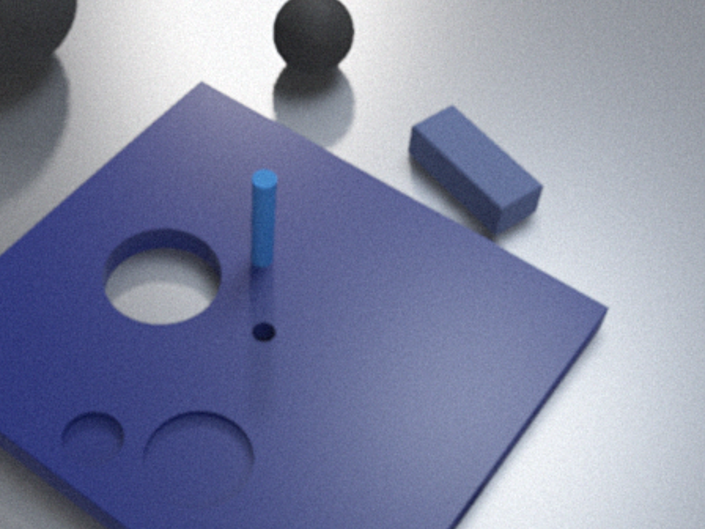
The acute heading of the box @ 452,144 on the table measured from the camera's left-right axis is 52°.
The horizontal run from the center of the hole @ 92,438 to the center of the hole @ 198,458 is 4.0 cm.
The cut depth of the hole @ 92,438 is 0.4 cm.
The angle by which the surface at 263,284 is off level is 0°.
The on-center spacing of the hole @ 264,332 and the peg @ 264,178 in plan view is 3.7 cm.
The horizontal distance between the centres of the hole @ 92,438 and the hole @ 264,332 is 7.9 cm.
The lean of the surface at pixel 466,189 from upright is 1°.
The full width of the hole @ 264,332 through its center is 1.0 cm.
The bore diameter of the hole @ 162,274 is 4.8 cm.
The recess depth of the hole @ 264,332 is 1.1 cm.
